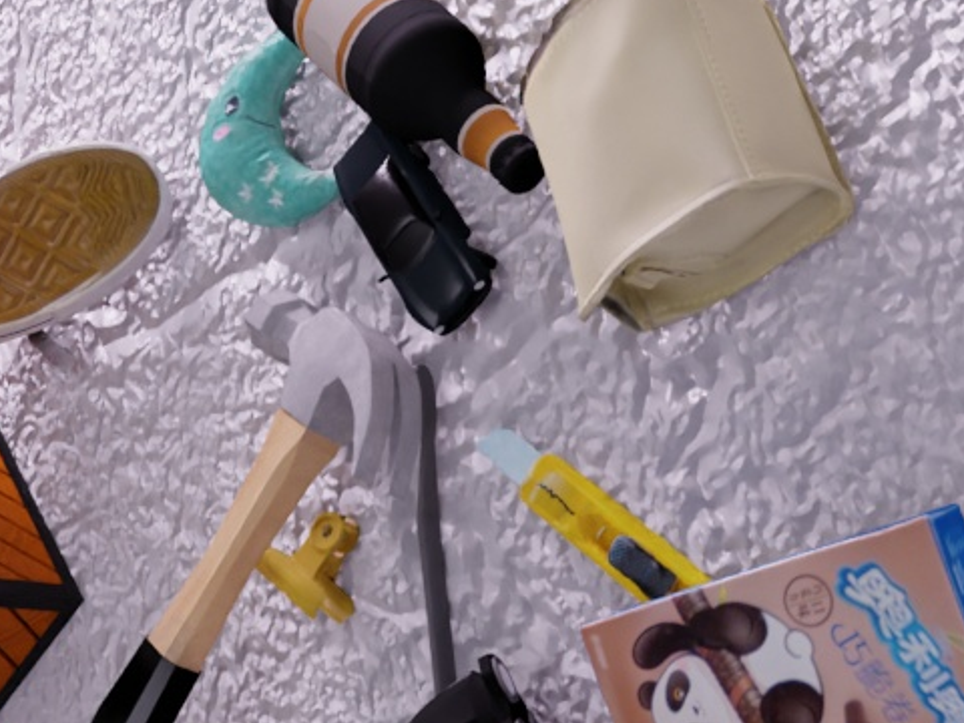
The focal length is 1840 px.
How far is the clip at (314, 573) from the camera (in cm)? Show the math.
Edges: (334, 510), (333, 620)
Physical size across the view ~ 5.3 cm
Apparent size = sqrt((334 - 333)**2 + (620 - 510)**2) = 110 px
Distance from the camera = focal length * physical size / apparent size = 1840 * 5.3 / 110 = 88.7 cm
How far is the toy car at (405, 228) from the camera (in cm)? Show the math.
Edges: (357, 138), (470, 316)
Physical size across the view ~ 9.7 cm
Apparent size = sqrt((470 - 357)**2 + (316 - 138)**2) = 211 px
Distance from the camera = focal length * physical size / apparent size = 1840 * 9.7 / 211 = 84.6 cm
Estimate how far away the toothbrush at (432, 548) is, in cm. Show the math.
Edges: (418, 365), (443, 690)
Physical size across the view ~ 14.8 cm
Apparent size = sqrt((443 - 418)**2 + (690 - 365)**2) = 326 px
Distance from the camera = focal length * physical size / apparent size = 1840 * 14.8 / 326 = 83.5 cm
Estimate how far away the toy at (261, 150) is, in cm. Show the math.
Edges: (274, 34), (274, 228)
Physical size across the view ~ 9.8 cm
Apparent size = 228 - 34 = 194 px
Distance from the camera = focal length * physical size / apparent size = 1840 * 9.8 / 194 = 92.9 cm
